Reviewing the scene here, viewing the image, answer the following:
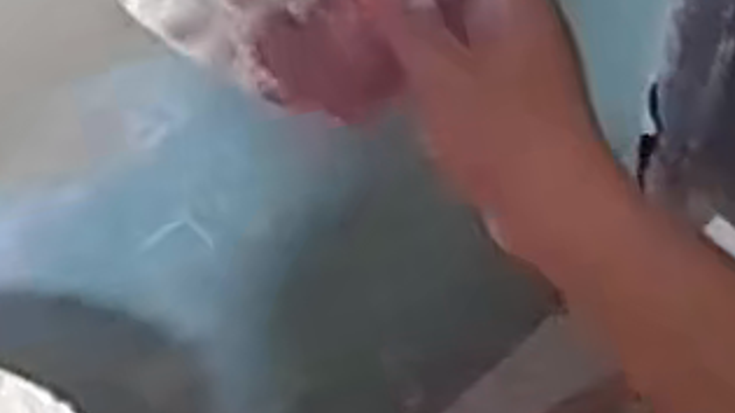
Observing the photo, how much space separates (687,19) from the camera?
1034 mm

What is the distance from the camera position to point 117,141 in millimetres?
653

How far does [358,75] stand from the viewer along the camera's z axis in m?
0.584

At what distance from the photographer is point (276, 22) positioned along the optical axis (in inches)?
22.59

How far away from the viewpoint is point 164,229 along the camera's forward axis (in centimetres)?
74.6

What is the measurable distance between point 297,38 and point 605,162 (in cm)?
12.6

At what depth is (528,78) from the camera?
0.545 metres

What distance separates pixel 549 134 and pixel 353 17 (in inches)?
3.65

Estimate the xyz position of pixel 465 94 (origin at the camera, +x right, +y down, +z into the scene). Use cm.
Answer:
(3.5, -4.0, 54.5)

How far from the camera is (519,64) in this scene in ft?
1.798

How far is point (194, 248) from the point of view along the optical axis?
0.789 metres

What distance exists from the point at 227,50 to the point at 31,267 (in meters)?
0.166

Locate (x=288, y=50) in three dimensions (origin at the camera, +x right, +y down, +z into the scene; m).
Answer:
(-0.030, -0.060, 0.578)

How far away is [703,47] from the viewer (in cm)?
104.9

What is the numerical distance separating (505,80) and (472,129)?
0.070 feet

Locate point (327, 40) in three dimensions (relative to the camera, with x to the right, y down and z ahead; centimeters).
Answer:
(-1.5, -6.3, 57.8)
